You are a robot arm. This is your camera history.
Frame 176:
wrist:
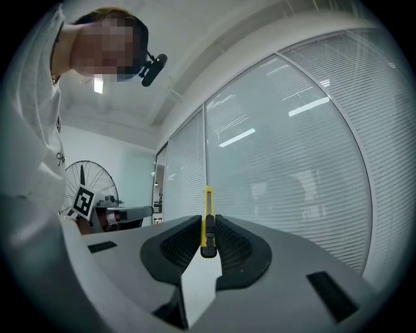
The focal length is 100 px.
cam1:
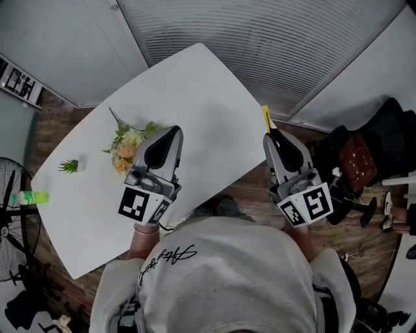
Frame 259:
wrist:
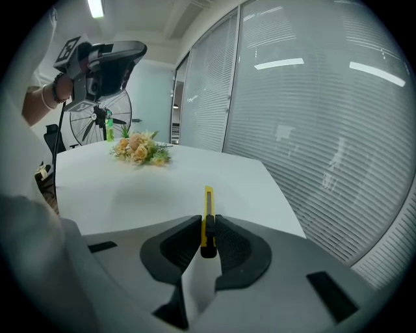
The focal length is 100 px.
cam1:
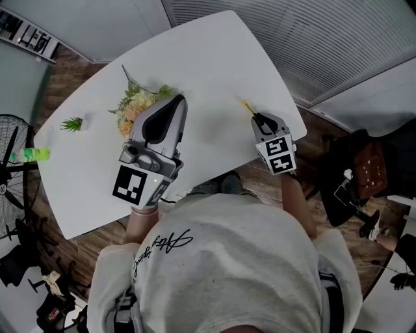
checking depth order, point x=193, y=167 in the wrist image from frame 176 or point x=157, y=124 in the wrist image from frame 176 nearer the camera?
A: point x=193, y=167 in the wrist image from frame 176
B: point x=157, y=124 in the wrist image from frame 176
A

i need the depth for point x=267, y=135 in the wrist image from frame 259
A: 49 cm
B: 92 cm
A

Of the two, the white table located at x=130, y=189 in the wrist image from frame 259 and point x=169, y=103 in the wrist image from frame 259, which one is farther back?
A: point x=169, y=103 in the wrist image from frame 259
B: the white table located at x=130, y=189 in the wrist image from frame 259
A

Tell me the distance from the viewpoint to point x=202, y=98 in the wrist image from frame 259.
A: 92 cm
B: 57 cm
A

